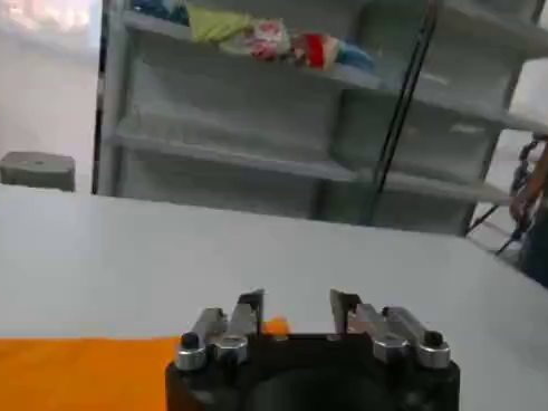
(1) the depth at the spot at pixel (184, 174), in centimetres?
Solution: 162.2 cm
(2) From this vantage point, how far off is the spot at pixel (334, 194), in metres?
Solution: 1.657 m
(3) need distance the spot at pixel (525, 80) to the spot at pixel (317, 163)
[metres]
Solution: 1.220 m
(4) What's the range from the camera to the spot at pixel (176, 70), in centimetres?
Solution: 149.0 cm
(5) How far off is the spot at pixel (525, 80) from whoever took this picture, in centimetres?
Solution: 182.1 cm
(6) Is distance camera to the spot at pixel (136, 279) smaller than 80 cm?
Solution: Yes
